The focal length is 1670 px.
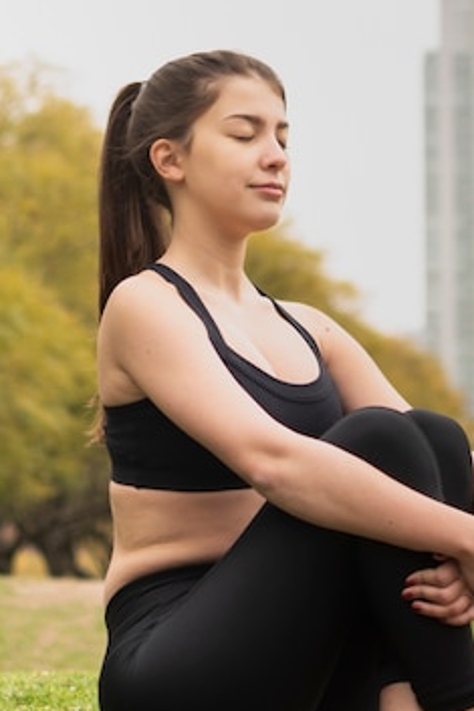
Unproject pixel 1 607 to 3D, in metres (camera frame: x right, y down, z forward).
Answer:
(-2.04, 2.18, 14.59)

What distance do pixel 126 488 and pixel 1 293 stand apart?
18.5m

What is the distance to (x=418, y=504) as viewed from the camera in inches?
129

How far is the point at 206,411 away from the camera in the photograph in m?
3.46

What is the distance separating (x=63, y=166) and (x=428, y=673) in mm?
24800

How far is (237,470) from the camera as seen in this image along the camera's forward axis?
3.40 meters

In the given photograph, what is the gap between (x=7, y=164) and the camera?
2698 centimetres

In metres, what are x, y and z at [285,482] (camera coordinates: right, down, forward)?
(0.10, 0.25, 3.30)

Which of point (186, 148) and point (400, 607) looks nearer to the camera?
point (400, 607)

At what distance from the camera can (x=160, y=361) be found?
11.7ft

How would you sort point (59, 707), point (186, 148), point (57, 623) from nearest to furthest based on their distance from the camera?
point (186, 148), point (59, 707), point (57, 623)

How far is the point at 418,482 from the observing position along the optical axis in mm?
3387

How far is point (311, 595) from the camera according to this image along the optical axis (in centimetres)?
333

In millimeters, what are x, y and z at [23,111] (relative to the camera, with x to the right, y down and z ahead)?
(-3732, -4265, 29363)

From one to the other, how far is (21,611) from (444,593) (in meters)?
11.5

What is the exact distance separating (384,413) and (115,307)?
68cm

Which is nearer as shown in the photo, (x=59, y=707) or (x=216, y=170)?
(x=216, y=170)

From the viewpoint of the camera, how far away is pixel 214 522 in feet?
12.0

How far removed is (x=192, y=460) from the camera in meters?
3.63

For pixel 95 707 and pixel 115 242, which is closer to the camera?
pixel 115 242

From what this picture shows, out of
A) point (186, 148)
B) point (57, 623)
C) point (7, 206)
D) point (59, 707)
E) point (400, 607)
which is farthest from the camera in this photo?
point (7, 206)

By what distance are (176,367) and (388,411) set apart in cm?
46

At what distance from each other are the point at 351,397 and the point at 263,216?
53 centimetres
